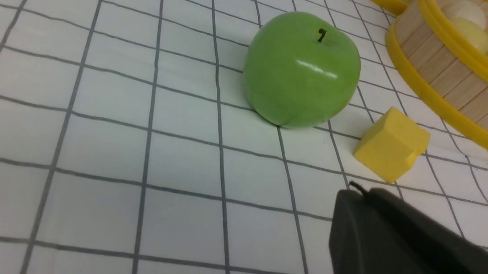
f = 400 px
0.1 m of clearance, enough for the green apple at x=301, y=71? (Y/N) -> Y
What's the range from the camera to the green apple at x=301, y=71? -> Looks like 24.3 cm.
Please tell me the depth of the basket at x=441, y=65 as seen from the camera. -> Maybe 37.9 cm.
